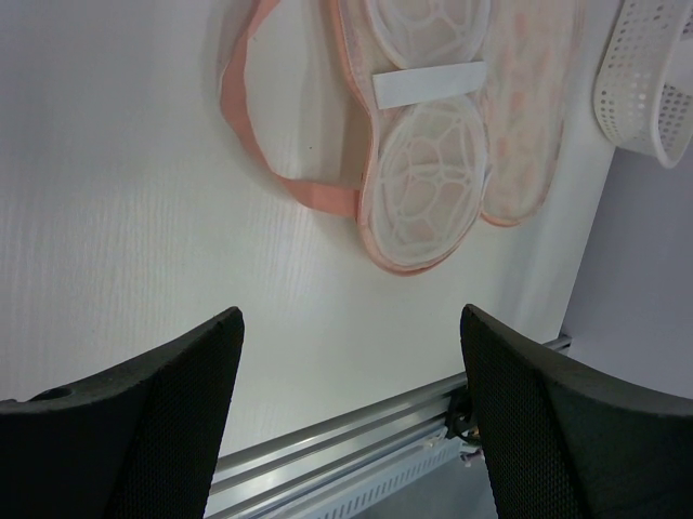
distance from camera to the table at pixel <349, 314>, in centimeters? ~36.8 cm
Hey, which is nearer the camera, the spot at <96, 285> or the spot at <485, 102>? the spot at <96, 285>
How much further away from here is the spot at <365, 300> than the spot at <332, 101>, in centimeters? ~8.4 cm
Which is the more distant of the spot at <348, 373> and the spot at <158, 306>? the spot at <348, 373>
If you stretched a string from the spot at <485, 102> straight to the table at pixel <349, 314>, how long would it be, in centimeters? ~23.1 cm
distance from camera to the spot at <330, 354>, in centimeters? ~36.6 cm
